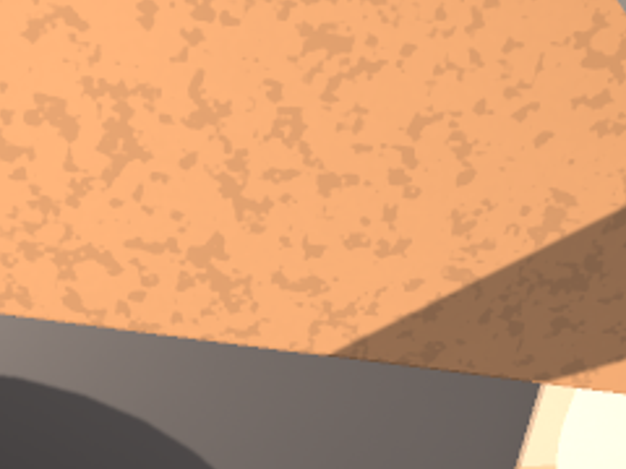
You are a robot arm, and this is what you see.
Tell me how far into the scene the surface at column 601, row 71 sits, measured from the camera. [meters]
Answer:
The depth is 0.081 meters.
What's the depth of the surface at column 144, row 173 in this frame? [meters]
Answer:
I'd say 0.081 meters.
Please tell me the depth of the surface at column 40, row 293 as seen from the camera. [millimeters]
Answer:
Depth: 86 millimeters.
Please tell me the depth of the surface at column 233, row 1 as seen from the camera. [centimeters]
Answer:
About 7.6 centimeters from the camera.
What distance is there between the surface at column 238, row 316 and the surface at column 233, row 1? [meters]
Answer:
I get 0.028 meters.
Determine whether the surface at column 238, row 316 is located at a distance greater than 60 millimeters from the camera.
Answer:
yes
